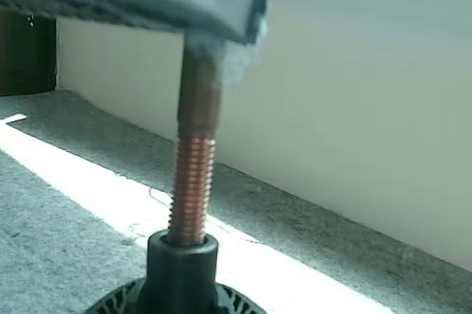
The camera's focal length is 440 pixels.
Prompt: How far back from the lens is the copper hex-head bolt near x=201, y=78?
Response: The camera is separated from the copper hex-head bolt near x=201, y=78 by 11.0 centimeters.

